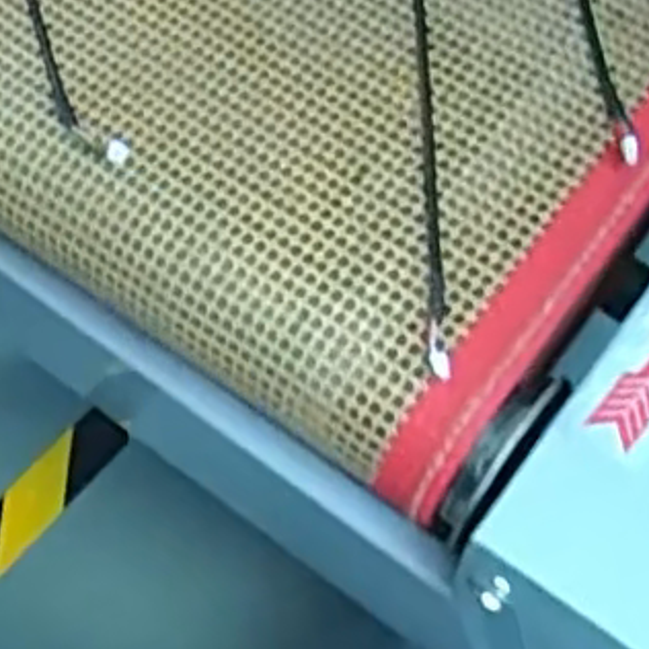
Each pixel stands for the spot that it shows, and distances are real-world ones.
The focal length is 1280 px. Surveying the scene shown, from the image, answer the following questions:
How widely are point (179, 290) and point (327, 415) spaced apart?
63 millimetres

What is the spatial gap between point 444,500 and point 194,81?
164mm

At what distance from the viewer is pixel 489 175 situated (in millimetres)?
417

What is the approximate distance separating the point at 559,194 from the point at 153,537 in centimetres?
62.4

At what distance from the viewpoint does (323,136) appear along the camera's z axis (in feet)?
1.386

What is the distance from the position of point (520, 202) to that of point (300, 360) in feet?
0.288

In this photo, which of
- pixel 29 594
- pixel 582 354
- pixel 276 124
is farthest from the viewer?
pixel 29 594

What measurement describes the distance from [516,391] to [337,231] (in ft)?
0.250

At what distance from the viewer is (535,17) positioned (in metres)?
0.447

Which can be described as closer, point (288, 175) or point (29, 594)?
point (288, 175)

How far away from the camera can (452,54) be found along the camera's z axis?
17.29 inches

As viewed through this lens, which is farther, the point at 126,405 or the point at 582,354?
the point at 126,405

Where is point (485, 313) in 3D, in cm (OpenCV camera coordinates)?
(4.9, -0.4, 39.5)

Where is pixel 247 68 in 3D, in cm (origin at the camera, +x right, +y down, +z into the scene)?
(-2.6, -8.7, 43.3)

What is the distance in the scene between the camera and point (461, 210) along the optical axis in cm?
41.2

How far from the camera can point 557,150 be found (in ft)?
1.378

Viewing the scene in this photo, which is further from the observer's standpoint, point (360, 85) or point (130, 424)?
point (130, 424)

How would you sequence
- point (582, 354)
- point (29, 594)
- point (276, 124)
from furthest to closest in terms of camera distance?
point (29, 594) → point (276, 124) → point (582, 354)

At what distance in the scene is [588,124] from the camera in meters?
0.424

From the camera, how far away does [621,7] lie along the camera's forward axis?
1.483 feet

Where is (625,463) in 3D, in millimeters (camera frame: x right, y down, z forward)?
(85, 39, 366)

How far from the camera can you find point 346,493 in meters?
0.437

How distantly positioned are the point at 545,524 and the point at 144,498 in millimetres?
647
